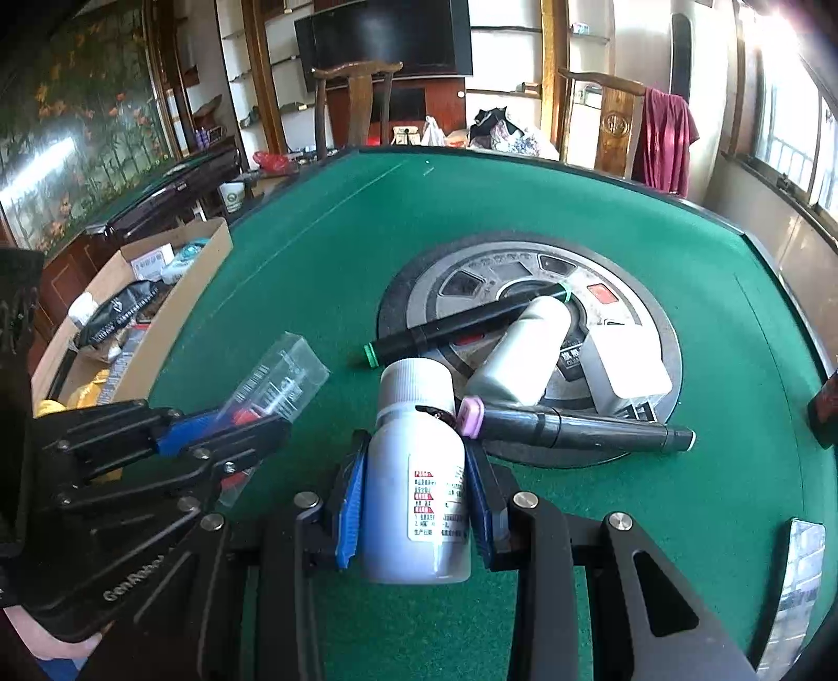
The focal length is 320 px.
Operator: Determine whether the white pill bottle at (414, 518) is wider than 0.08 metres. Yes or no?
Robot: No.
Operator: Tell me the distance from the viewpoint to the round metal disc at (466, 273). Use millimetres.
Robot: Approximately 253 millimetres.
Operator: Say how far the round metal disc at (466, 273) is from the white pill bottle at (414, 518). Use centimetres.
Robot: ~20.7 centimetres
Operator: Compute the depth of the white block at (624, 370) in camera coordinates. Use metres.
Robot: Close to 0.150 metres.
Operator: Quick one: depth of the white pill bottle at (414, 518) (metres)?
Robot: The white pill bottle at (414, 518) sits about 0.083 metres away.
